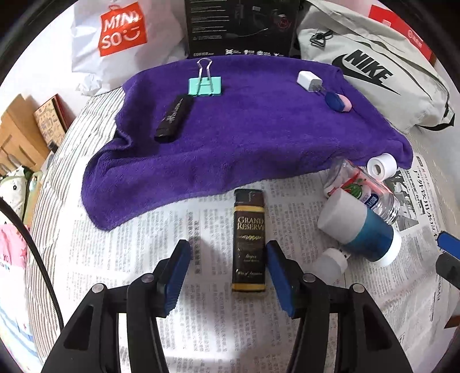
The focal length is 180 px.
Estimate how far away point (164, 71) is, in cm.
19.8
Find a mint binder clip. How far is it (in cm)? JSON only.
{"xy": [205, 85], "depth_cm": 19.0}
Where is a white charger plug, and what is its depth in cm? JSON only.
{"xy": [308, 82], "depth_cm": 20.0}
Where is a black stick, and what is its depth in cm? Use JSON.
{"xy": [174, 119], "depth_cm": 16.3}
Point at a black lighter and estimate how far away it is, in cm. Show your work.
Position in the image: (249, 241)
Endpoints: (233, 240), (265, 240)
Size in the image = 265 - 233 = 32 px
True size ~ 2.2 cm
Distance from the camera = focal length * true size / size in the image = 180 * 2.2 / 32 = 12.4 cm
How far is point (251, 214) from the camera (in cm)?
12.6
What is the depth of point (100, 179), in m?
0.11
